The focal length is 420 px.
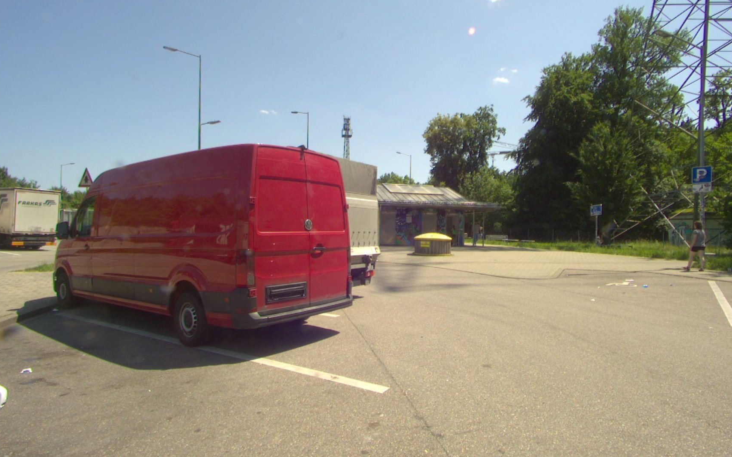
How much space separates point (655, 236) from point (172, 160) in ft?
186

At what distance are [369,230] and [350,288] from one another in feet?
10.6

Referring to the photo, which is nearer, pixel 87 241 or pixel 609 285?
pixel 87 241

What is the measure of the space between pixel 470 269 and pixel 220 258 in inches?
468

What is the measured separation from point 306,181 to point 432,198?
2482cm

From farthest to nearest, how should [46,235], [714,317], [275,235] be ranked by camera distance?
1. [46,235]
2. [714,317]
3. [275,235]

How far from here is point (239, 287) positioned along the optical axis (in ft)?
16.1

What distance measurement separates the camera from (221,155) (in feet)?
17.5

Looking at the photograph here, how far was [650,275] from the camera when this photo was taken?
13365mm

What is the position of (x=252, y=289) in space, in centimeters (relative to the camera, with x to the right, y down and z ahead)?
(-130, 67, 487)

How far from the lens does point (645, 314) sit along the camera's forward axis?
727 cm

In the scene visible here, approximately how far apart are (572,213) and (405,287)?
1719 inches

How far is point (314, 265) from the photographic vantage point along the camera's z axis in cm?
559

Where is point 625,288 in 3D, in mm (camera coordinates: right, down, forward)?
(6688, 1479, 10625)

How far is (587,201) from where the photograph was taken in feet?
107

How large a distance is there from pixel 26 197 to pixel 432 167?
4920 cm

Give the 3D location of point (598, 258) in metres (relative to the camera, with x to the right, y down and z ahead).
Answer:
(11.28, 1.41, 20.09)

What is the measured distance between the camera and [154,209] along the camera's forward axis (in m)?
6.19

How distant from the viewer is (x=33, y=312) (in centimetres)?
756

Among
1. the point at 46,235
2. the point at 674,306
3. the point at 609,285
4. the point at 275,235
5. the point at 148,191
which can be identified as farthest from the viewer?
the point at 46,235

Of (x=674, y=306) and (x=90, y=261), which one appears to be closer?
(x=90, y=261)

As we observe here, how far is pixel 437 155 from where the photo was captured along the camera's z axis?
6791cm
